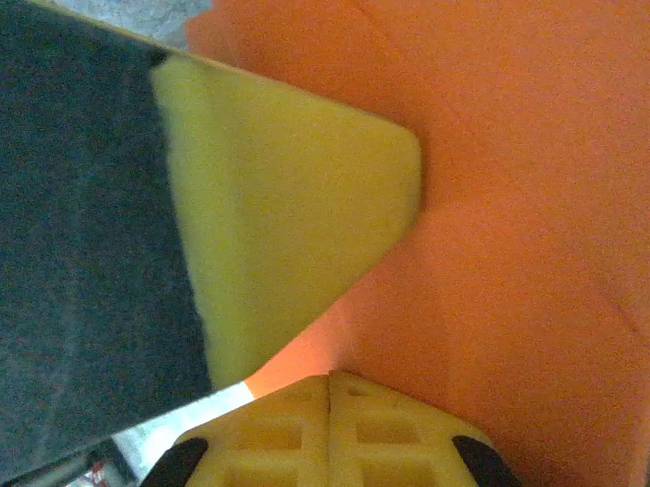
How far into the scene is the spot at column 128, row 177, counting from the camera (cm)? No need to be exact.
Around 3 centimetres.
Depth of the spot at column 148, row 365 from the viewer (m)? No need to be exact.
Around 0.04 metres.
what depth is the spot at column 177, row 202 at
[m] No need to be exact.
Around 0.04 metres.
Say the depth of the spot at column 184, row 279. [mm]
Around 38 millimetres.
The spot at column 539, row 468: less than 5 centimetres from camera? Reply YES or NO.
NO.
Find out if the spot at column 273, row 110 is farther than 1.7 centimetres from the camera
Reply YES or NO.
YES.
